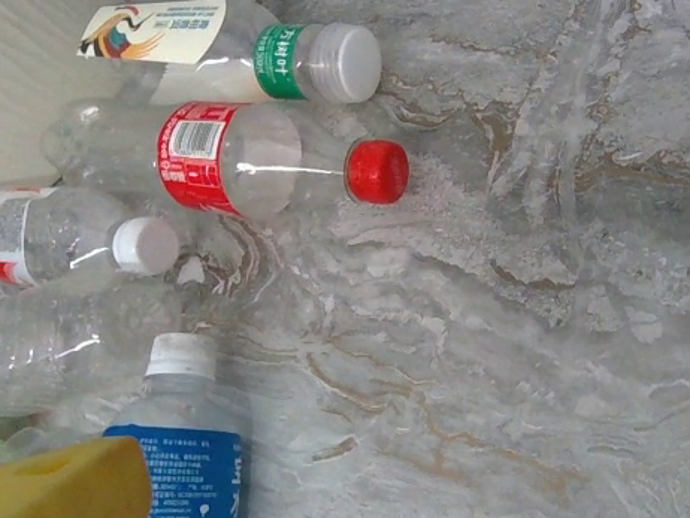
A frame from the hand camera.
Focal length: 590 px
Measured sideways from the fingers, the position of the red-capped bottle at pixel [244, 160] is 9 cm left.
